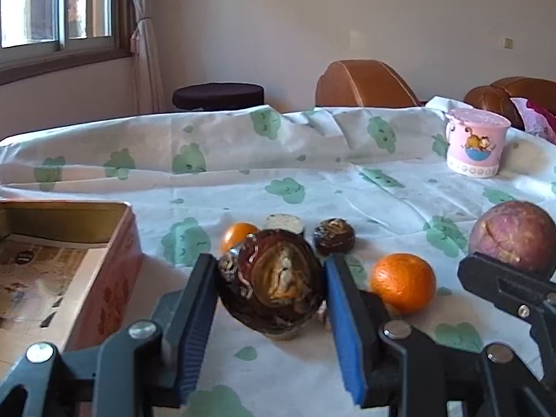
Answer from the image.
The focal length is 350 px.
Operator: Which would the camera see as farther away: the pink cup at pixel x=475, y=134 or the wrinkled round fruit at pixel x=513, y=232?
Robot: the pink cup
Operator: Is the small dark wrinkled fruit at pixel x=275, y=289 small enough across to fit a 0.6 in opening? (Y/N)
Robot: N
